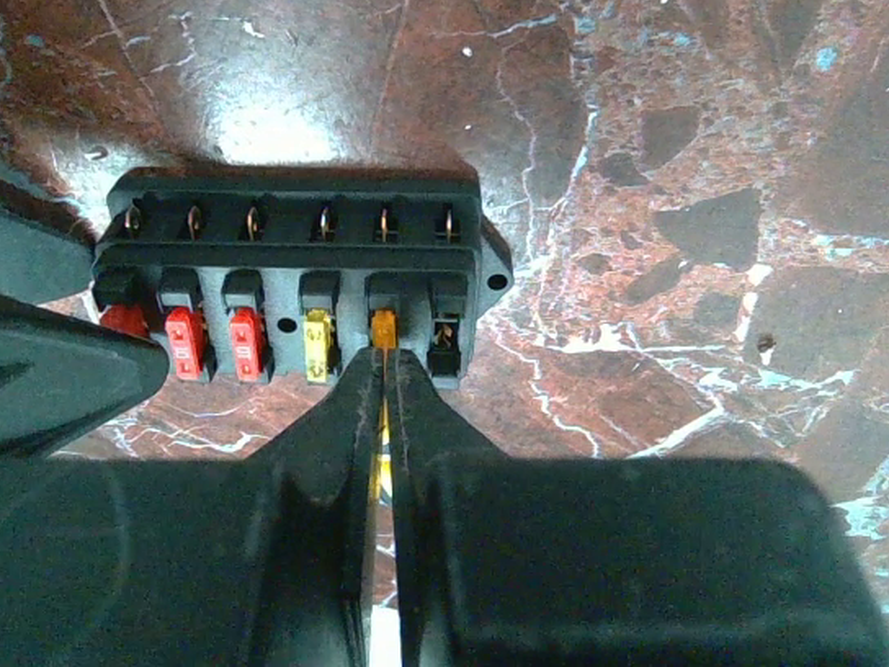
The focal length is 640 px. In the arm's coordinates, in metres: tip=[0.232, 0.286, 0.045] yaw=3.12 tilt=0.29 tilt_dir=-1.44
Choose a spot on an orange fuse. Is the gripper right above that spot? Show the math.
Orange fuse: pixel (381, 324)
Where the gripper would land: (368, 338)
Gap right in the picture ≈ 0.004 m
Gap up in the picture ≈ 0.009 m
Picture right, in the arm's axes = (cos(yaw), sin(yaw)) = (cos(3.12), sin(3.12)) = (-1.000, 0.022)
Picture up, in the arm's axes = (-sin(yaw), cos(yaw)) = (-0.022, -1.000)
Move = gap right · picture right + gap up · picture up = 0.004 · (-1.000, 0.022) + 0.009 · (-0.022, -1.000) = (-0.004, -0.009) m
Target = tip + move = (0.232, 0.286) + (-0.004, -0.009) = (0.228, 0.277) m
Length of the move = √((-0.004)² + (-0.009)²) = 0.010 m
Lined up (within 0.02 m)? 0.010 < 0.02, so yes
